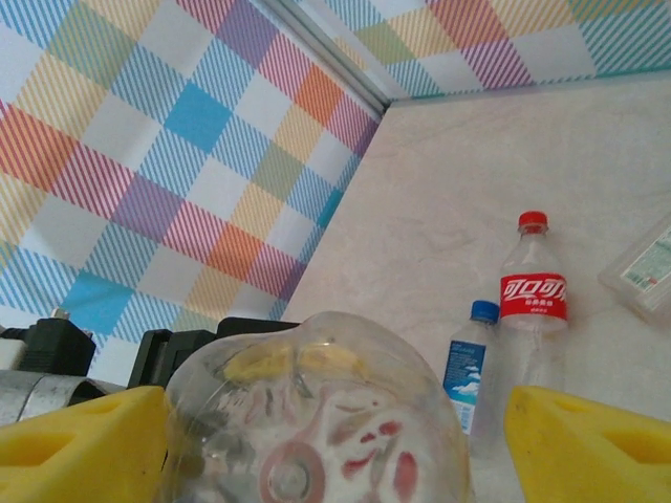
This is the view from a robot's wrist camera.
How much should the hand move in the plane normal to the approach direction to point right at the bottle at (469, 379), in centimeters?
Shift 14.0 cm right and 23.1 cm down.
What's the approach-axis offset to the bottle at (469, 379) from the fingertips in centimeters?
That'd be 25.3 cm.
